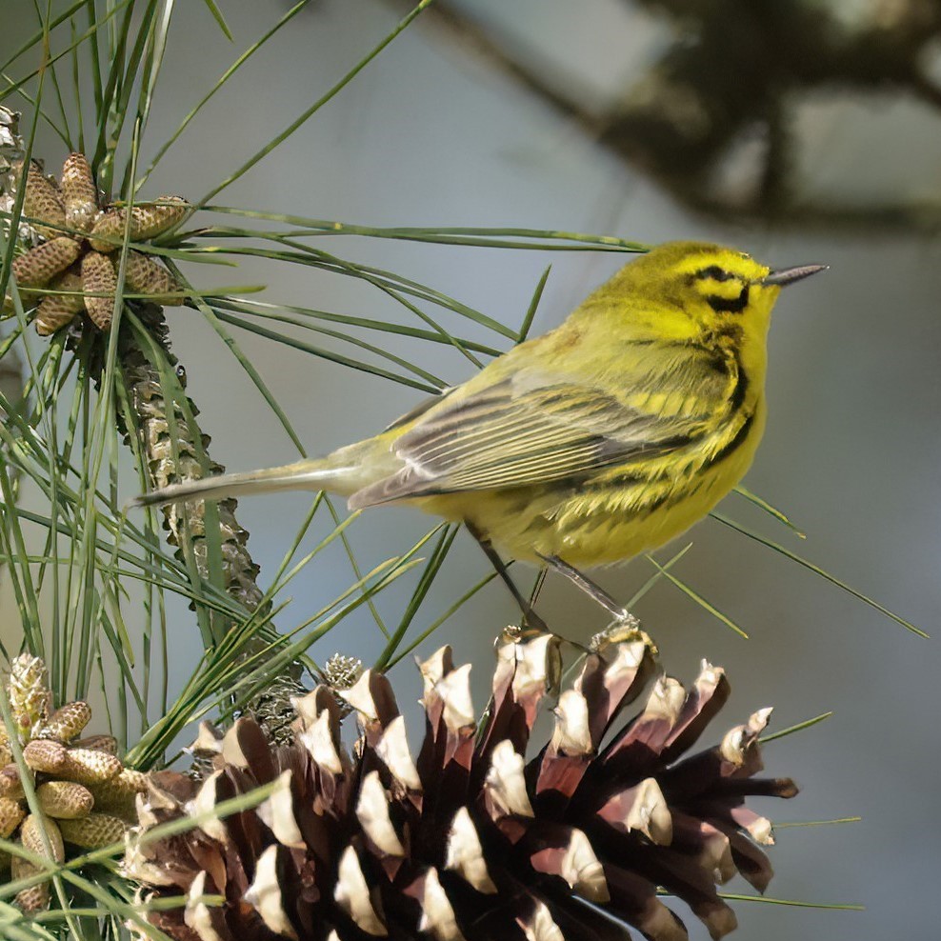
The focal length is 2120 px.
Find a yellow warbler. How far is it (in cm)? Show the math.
Position in the image: (582, 419)
Opposite edges: (136, 499), (816, 270)
Size in the image = √((816 − 136)² + (499 − 270)²) = 718 px
Physical size ≈ 11.5 cm
Depth = focal length × physical size / size in the image = 2120 × 11.5 / 718 = 34.0 cm
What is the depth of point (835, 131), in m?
0.47
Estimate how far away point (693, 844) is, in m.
0.24
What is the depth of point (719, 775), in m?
0.24
